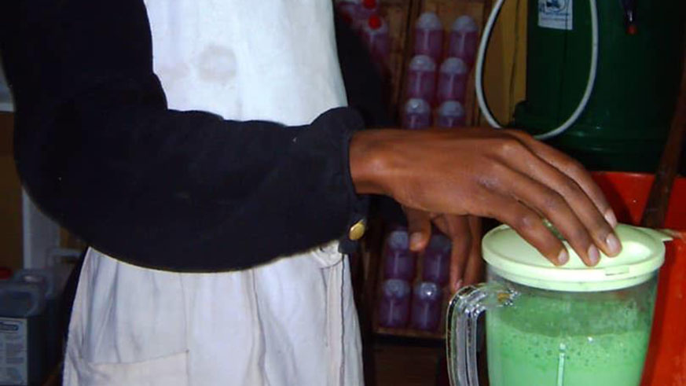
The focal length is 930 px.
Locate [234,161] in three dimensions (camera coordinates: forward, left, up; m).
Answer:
(0.65, 0.08, 0.02)

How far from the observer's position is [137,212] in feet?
2.26

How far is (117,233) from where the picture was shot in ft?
2.29

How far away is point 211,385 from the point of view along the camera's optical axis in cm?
90

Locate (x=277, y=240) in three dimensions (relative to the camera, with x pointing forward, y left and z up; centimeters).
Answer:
(68, 5, -3)

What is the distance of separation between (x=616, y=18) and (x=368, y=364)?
1.11m

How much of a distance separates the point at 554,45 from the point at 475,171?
1934mm

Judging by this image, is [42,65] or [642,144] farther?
[642,144]

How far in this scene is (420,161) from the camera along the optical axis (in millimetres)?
615

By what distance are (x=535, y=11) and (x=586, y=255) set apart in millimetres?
1964

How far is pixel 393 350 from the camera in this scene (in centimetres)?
284

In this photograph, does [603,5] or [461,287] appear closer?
[461,287]

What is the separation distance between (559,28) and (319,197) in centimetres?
192

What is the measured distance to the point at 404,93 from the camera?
2854 millimetres

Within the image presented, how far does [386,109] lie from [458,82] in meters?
1.72

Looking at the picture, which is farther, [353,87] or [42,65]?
[353,87]

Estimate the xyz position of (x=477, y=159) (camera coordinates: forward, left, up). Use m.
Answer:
(0.61, -0.09, 0.02)

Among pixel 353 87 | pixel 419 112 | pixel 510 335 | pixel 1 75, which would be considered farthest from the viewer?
pixel 419 112

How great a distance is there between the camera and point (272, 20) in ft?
2.98

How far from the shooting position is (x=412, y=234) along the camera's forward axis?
0.85 meters

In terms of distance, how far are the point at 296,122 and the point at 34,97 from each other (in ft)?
0.94

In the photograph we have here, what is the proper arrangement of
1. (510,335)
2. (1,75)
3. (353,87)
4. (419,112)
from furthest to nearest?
(419,112) > (1,75) > (353,87) > (510,335)

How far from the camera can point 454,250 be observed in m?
0.83
